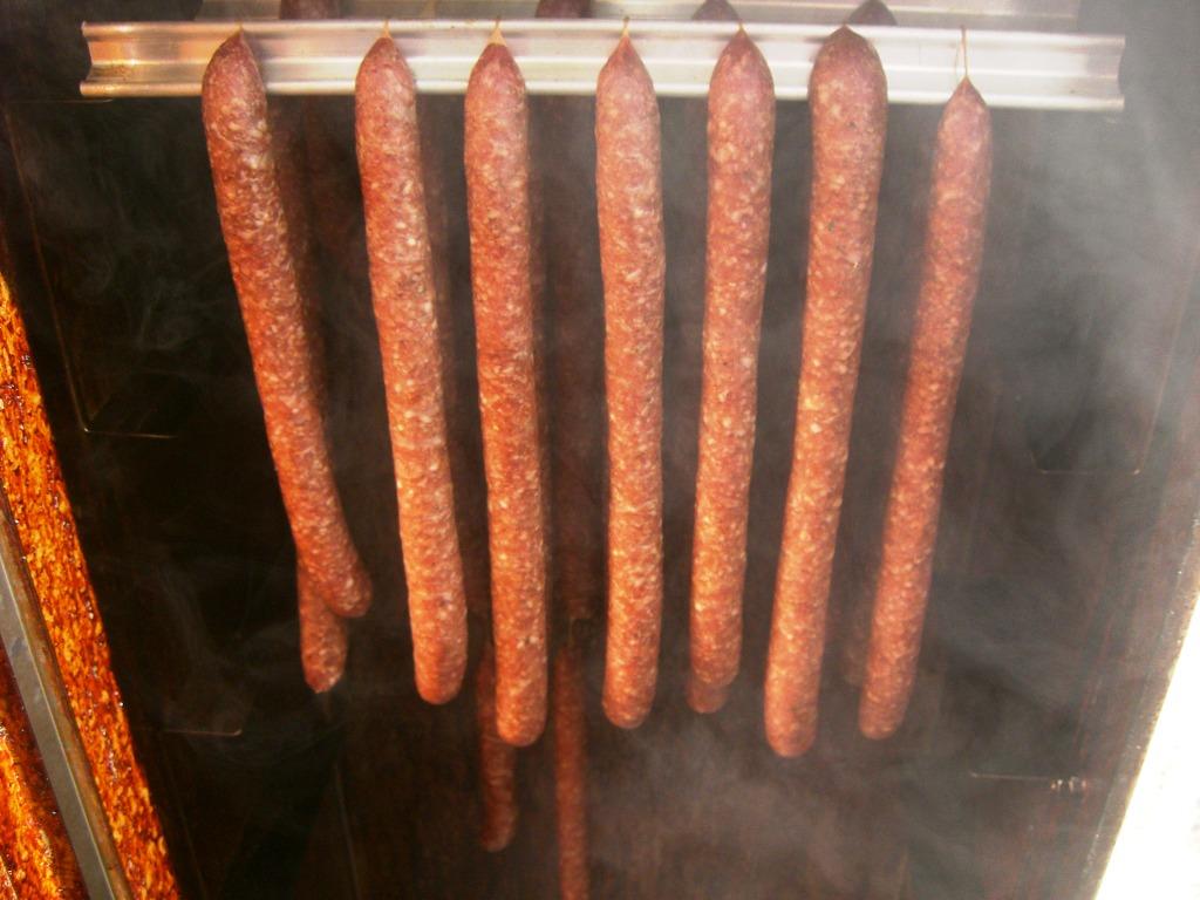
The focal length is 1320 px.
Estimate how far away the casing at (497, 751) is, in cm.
115.8
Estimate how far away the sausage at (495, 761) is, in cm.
115.8
